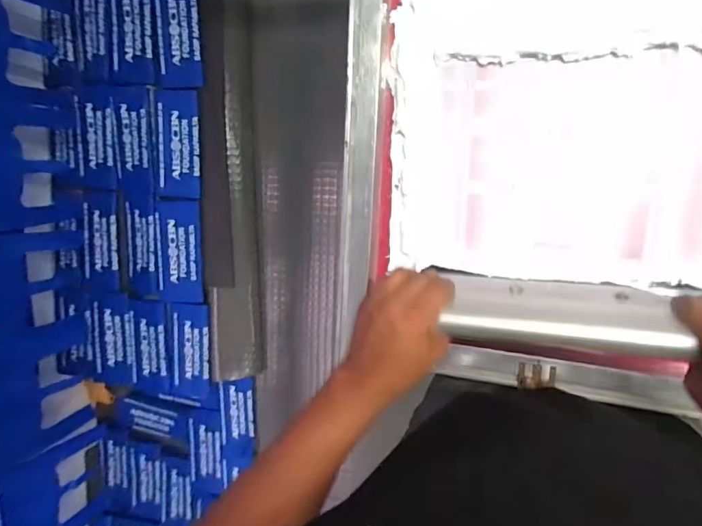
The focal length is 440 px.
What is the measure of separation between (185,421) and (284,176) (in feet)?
3.35

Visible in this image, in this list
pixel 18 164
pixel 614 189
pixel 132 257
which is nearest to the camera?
pixel 614 189

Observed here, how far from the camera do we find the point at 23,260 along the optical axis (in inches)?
53.63

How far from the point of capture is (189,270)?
1477 millimetres

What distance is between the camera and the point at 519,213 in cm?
47.7

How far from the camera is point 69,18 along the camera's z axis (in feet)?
4.53

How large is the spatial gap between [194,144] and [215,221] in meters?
0.25

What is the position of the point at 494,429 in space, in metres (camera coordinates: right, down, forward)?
(0.143, 0.165, 0.434)

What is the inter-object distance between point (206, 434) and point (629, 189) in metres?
1.71

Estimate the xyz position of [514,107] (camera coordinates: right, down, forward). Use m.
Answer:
(0.179, -0.170, 0.461)

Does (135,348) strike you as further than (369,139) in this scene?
Yes

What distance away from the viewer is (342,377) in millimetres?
399

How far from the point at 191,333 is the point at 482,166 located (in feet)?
4.31

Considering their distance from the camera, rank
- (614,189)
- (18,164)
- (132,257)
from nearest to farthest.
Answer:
1. (614,189)
2. (18,164)
3. (132,257)

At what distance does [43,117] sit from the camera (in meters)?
1.34

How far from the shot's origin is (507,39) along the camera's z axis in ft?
1.47

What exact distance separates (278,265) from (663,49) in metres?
1.31

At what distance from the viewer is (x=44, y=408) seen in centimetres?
143.1

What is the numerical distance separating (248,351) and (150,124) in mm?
819

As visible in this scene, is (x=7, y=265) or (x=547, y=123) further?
(x=7, y=265)

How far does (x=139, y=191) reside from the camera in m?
1.47

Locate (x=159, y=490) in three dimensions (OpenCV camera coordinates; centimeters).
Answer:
(-76.7, 91.5, 186.5)

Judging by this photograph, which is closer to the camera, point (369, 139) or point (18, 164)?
point (369, 139)
